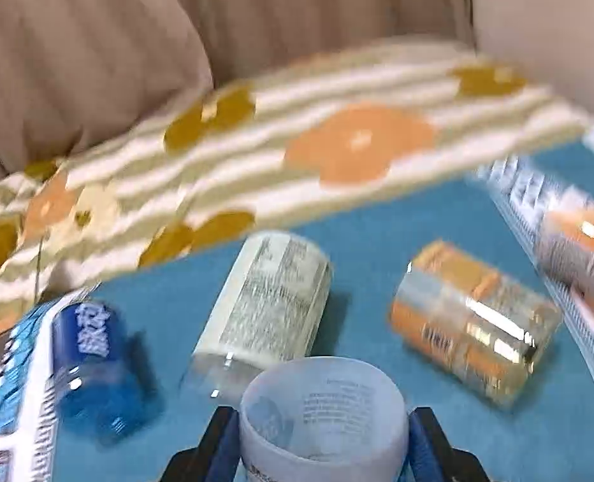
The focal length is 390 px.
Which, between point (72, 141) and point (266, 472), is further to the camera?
point (72, 141)

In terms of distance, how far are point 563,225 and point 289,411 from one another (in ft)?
0.634

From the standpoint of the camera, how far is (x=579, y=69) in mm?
733

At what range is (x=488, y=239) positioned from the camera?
26.7 centimetres

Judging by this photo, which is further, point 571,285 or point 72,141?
point 72,141

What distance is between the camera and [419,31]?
125.4 cm

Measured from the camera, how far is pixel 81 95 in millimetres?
1181

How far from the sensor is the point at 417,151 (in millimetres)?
674

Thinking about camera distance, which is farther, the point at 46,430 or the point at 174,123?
the point at 174,123

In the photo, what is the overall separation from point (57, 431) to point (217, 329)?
0.662ft

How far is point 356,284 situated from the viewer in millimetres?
272

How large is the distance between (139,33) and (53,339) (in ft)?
3.787

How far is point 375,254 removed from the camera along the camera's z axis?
11.32 inches

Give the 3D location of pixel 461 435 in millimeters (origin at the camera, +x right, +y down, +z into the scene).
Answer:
(88, 101, 177)

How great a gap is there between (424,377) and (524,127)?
61.4 centimetres

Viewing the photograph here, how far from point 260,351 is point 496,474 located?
0.140 metres

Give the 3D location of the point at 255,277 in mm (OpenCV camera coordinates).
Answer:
(-23, 20, 216)

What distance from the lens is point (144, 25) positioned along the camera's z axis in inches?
41.05

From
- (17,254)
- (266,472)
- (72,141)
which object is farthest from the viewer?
(72,141)

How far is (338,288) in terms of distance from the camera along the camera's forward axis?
274mm

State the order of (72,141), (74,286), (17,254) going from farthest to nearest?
(72,141), (17,254), (74,286)

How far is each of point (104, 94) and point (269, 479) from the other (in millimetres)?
1423

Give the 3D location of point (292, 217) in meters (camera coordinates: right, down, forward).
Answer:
(-0.007, -0.039, 0.645)
